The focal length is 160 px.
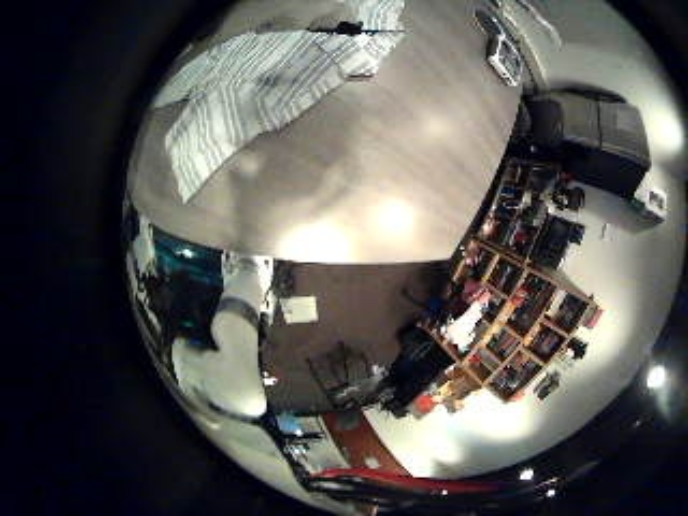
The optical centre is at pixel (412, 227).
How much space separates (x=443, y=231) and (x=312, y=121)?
0.414 metres

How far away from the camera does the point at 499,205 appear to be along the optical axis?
6.306 ft

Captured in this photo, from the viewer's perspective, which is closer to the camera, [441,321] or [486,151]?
[486,151]

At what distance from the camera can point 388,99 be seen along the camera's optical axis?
0.846 feet

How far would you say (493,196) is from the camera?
2.023m

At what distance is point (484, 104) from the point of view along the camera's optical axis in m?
0.395

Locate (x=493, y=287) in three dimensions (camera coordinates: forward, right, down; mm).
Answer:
(1710, 945, 702)

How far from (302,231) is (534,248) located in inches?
78.70

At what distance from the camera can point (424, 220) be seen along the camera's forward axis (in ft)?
1.368

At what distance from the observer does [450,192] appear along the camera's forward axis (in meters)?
0.436

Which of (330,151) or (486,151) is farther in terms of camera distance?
(486,151)

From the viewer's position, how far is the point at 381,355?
1856 mm

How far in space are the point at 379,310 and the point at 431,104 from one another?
1.703 metres

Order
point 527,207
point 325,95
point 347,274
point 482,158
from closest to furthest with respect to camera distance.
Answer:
point 325,95 < point 482,158 < point 347,274 < point 527,207

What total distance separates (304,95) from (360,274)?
1.260m

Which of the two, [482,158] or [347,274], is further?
[347,274]

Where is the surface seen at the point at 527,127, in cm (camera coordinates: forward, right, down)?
(115.0, 107.5, -93.1)

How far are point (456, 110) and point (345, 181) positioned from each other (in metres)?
0.331

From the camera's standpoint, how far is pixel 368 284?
4.401 feet

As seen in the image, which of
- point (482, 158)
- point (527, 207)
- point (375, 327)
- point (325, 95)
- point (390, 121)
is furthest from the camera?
point (527, 207)

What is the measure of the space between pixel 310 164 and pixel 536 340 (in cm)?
223.9

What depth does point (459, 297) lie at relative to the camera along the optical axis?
1.349 metres

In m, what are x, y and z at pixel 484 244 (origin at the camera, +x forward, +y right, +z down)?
(1.927, 0.906, 0.211)
